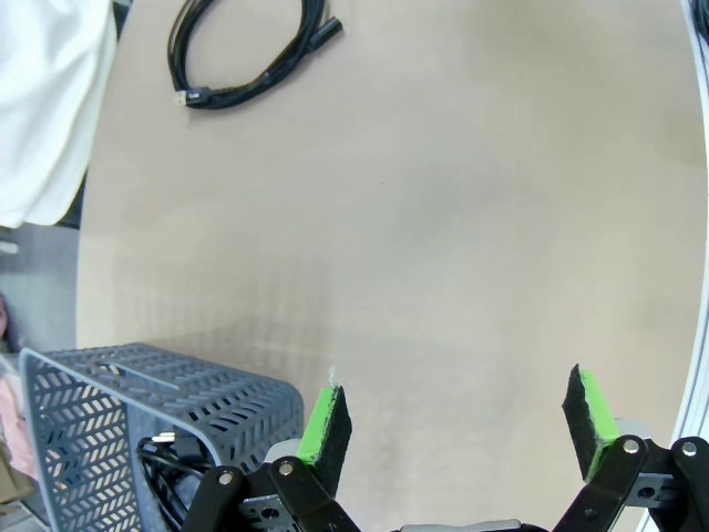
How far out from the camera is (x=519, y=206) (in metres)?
0.259

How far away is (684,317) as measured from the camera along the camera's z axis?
0.224m

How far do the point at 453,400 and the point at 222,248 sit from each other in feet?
0.722

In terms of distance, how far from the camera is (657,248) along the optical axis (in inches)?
9.06

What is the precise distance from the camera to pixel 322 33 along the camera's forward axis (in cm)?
28.2

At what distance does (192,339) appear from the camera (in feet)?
1.101

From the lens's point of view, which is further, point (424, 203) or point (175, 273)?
point (175, 273)

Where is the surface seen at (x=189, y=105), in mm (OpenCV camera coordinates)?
(-145, -146, 310)

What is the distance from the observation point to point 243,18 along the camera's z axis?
31.8 centimetres

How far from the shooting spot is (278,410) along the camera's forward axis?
27.0 cm

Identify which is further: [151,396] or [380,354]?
[380,354]

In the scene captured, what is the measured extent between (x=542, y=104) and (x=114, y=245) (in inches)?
16.18

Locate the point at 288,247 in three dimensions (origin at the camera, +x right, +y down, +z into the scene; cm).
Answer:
(-5.2, -1.9, 30.7)

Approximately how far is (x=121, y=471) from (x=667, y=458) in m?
0.463

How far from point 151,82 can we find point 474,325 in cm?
38.7

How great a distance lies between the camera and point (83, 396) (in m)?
0.305
